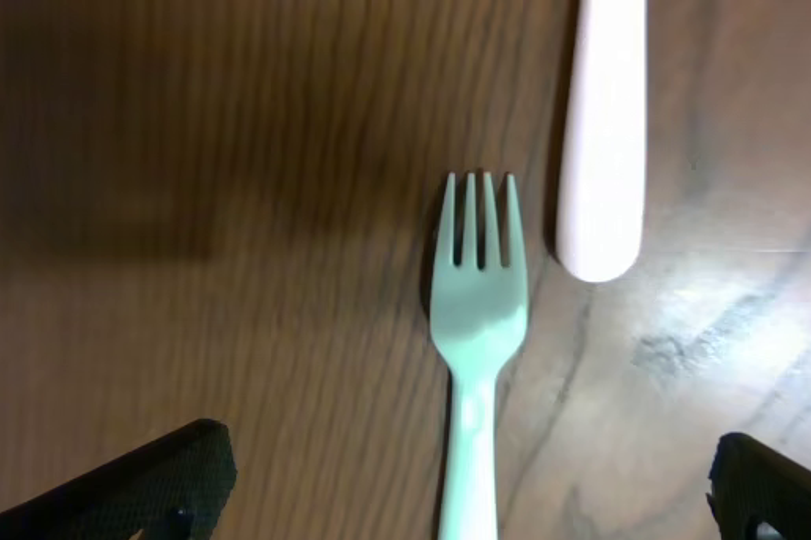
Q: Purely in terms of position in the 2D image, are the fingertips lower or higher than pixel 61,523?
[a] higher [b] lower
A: a
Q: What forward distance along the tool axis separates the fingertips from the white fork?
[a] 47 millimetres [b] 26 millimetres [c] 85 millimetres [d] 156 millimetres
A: a
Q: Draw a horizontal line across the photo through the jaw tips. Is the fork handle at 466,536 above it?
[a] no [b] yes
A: a
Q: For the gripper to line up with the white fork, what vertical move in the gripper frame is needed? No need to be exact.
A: 13 millimetres up
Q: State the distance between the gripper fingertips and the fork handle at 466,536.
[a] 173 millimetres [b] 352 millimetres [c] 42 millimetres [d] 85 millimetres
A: d
